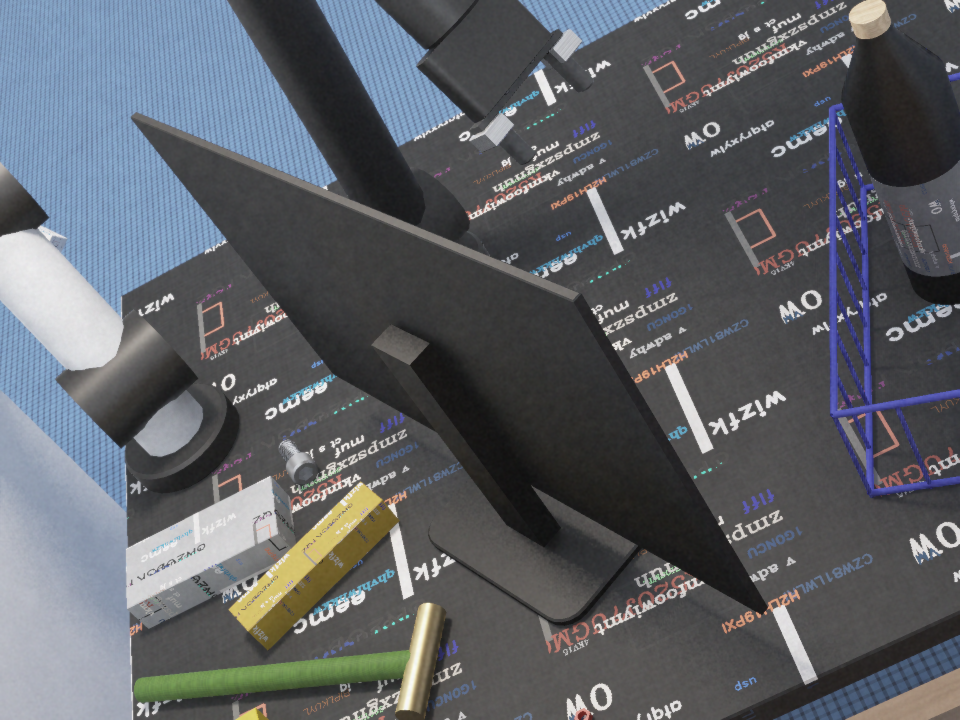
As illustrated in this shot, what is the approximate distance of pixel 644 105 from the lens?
71.85 inches

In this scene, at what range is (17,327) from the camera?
3374mm

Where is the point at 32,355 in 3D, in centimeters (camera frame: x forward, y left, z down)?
(327.1, 95.1, -1.0)

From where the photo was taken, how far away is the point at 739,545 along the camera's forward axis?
1347 mm

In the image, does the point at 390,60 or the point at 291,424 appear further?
the point at 390,60

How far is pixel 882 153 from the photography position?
129.9 cm

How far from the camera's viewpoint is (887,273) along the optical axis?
1.477m

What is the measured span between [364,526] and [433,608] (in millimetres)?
142

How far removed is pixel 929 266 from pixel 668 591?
376mm

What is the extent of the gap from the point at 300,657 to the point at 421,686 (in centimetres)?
17.0

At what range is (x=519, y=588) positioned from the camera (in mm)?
1413

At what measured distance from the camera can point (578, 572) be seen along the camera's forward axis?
54.90 inches

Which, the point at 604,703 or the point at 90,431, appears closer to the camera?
the point at 604,703

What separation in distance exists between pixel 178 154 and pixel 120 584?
3.289ft

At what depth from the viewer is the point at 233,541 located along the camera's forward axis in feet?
5.198

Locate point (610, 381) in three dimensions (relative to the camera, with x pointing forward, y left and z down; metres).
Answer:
(1.027, -0.087, 0.014)

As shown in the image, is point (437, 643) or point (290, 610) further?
point (290, 610)
